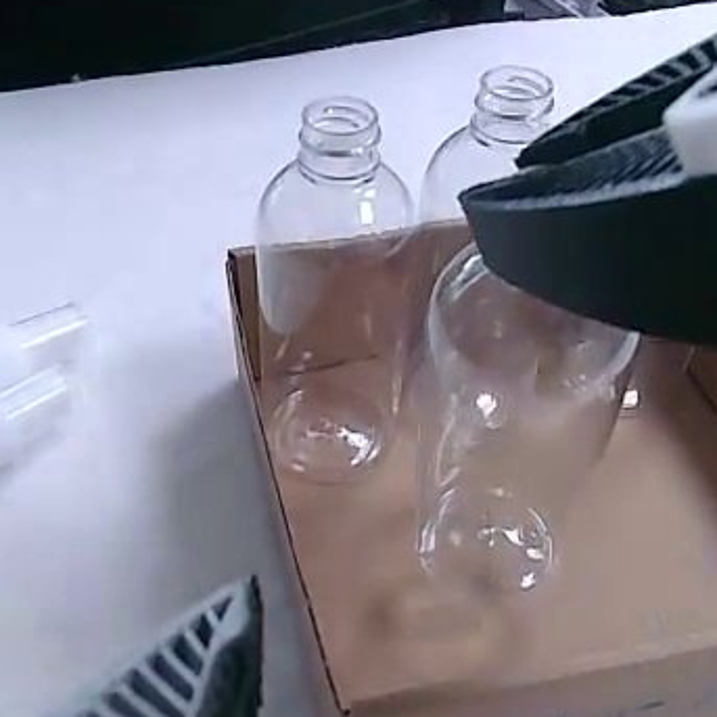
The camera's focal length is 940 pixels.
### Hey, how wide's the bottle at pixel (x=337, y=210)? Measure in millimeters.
46 millimeters

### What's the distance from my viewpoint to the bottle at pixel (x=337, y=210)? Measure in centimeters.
26.7 centimeters

